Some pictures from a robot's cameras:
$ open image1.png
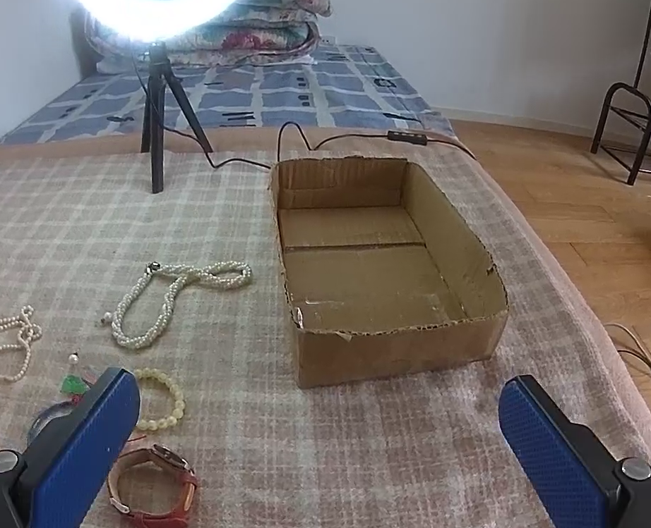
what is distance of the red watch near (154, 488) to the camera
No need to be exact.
The red watch near (154, 488) appears at a camera distance of 246 mm.
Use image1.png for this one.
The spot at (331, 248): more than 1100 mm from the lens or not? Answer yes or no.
No.
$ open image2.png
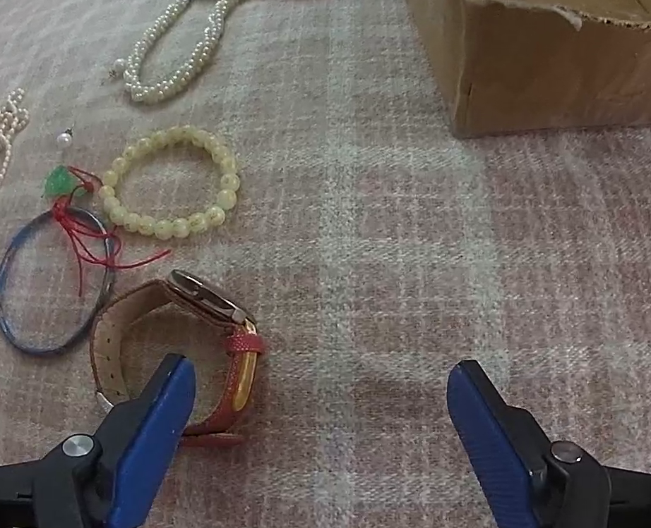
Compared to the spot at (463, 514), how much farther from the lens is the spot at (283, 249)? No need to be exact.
The camera's distance to the spot at (283, 249) is greater than its distance to the spot at (463, 514) by 42 mm.
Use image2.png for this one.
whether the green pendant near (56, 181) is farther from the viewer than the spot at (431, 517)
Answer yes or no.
Yes.
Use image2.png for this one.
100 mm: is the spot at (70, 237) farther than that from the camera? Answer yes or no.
Yes.
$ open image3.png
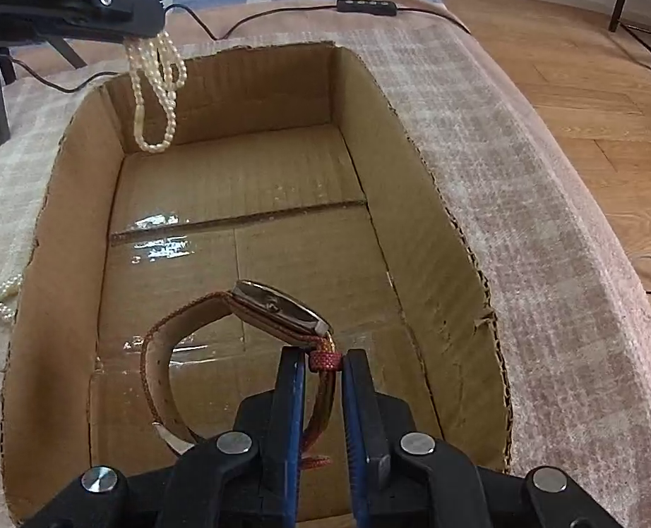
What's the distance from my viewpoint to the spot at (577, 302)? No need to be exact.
Seen from the camera, the spot at (577, 302) lies at a depth of 209 mm.
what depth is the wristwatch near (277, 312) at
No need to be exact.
The wristwatch near (277, 312) lies at roughly 122 mm from the camera.
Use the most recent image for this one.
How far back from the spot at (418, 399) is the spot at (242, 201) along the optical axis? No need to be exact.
The spot at (242, 201) is more remote from the camera than the spot at (418, 399) by 69 mm.
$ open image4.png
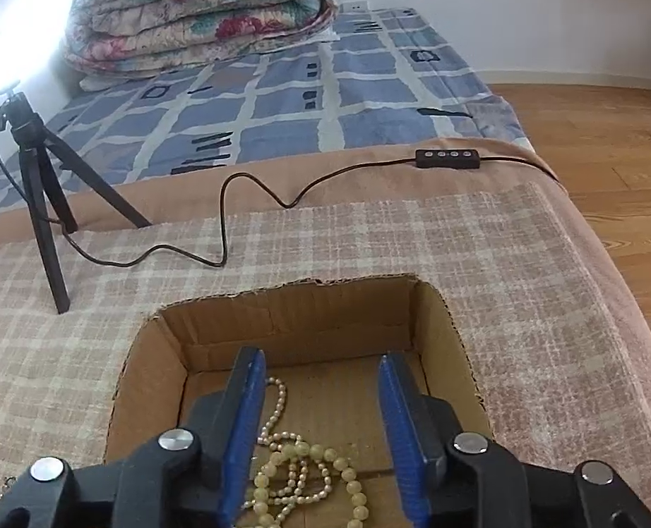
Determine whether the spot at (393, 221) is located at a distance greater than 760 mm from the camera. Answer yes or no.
No.
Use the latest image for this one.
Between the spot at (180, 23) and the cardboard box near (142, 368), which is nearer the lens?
The nearer to the camera, of the cardboard box near (142, 368) and the spot at (180, 23), is the cardboard box near (142, 368).
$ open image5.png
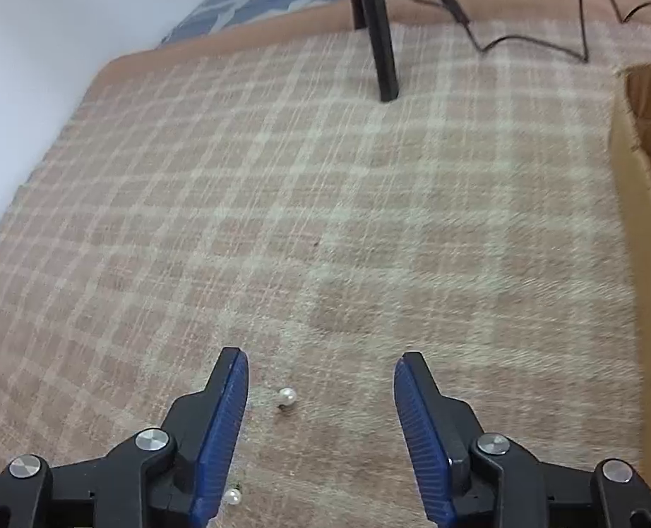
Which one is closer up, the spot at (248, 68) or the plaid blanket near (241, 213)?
Looking at the spot at (248, 68) and the plaid blanket near (241, 213), the camera sits closer to the plaid blanket near (241, 213).
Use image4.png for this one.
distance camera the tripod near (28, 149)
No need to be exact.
As far as I can tell, the tripod near (28, 149) is 318 mm from the camera.
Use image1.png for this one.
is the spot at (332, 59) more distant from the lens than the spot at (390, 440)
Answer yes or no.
Yes.
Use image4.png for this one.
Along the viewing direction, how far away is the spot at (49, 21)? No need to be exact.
Measured from the camera, the spot at (49, 21) is 231 mm away.
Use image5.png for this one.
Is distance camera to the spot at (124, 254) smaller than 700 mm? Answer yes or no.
Yes.
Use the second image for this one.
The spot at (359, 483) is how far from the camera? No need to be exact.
The range from the camera to the spot at (359, 483) is 120 mm.
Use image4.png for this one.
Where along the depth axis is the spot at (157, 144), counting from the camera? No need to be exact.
The spot at (157, 144) sits 636 mm from the camera.
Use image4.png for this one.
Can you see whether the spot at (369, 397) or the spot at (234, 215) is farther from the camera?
Seen from the camera, of the spot at (369, 397) and the spot at (234, 215) the further one is the spot at (234, 215).
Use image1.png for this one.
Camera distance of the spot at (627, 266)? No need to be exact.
From the lens, the spot at (627, 266) is about 1042 mm away.
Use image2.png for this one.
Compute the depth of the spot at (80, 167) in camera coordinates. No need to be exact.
Along the camera's viewing axis, the spot at (80, 167) is 185 mm out.
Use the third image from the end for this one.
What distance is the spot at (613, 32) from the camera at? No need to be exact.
The spot at (613, 32) has a depth from the camera of 1296 mm.
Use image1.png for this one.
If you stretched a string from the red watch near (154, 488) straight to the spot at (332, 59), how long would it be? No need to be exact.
The straight-line distance between the red watch near (154, 488) and the spot at (332, 59) is 1395 mm.
